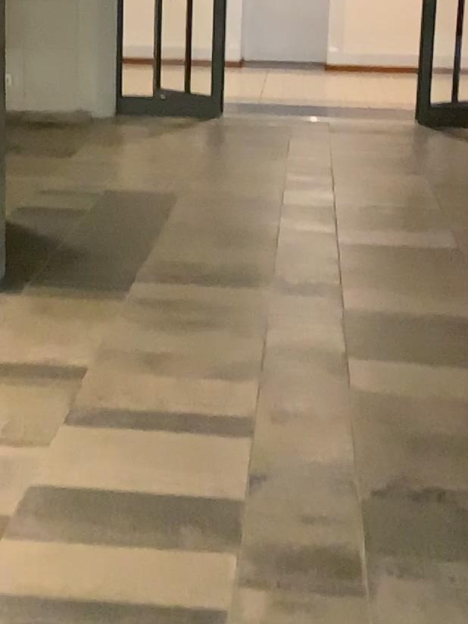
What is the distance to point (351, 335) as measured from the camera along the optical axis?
4721mm

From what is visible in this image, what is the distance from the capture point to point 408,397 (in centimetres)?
416

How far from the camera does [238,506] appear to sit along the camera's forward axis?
3378mm

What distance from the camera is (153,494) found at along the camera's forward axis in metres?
3.42

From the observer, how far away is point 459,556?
3.17m

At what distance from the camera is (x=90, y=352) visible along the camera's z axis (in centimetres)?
446

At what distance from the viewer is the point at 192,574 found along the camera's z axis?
3.04m
